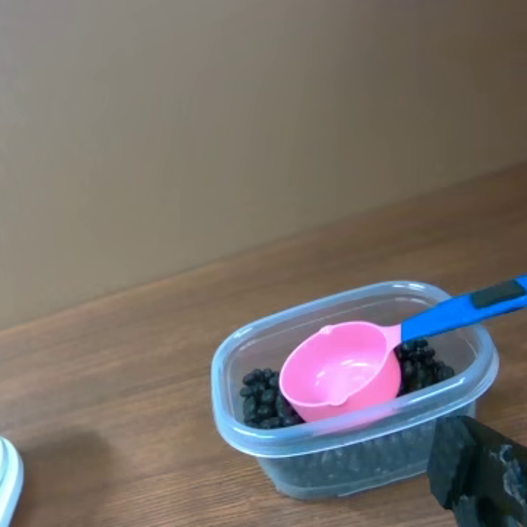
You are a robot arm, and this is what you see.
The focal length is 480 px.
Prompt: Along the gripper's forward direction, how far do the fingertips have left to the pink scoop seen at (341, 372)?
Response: 17.9 centimetres

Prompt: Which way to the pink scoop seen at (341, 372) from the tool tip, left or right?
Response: right

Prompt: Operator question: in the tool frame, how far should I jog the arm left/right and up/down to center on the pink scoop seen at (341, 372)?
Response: 8.1 centimetres to the right / 12.2 centimetres down

